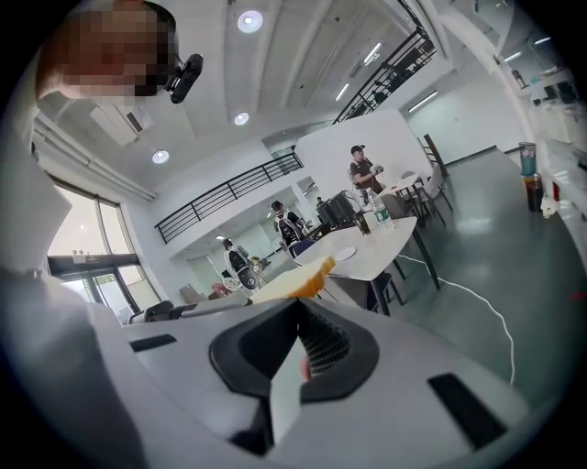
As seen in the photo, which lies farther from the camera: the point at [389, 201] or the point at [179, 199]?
the point at [179, 199]

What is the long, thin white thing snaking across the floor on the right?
A white cable

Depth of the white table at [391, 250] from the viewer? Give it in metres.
~0.65 m

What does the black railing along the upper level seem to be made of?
Metal

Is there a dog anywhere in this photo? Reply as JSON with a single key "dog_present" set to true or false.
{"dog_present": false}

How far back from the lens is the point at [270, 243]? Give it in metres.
~6.05 m

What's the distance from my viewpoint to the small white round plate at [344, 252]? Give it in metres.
~0.98 m

